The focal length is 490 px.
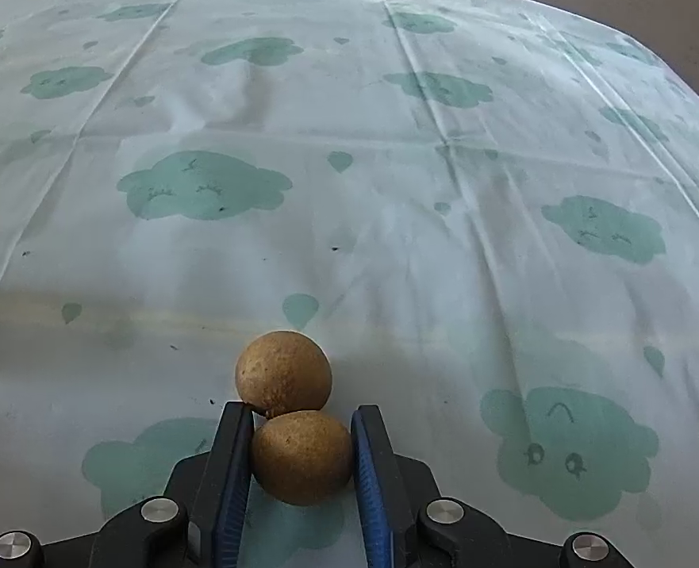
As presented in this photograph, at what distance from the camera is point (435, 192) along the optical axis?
20.7 centimetres

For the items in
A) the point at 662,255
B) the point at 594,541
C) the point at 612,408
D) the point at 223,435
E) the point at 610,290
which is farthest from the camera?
the point at 662,255

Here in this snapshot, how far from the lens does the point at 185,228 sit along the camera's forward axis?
0.175 metres

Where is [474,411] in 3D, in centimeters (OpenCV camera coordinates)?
(3.8, 3.8, 14.1)

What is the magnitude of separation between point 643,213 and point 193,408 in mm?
233

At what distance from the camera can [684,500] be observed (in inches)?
4.95

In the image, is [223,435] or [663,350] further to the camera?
[663,350]

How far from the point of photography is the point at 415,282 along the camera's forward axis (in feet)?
0.563

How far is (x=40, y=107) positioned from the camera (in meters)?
0.226

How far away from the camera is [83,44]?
286 mm

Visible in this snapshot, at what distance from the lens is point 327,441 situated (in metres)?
0.106

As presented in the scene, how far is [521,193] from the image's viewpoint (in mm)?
216

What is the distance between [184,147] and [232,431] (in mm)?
150

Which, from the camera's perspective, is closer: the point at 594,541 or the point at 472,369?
the point at 594,541

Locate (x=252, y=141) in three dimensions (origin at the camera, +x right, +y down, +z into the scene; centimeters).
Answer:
(-4.4, -6.6, 21.6)

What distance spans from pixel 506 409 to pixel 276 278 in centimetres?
8.7

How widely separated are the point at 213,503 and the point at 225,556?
0.033ft
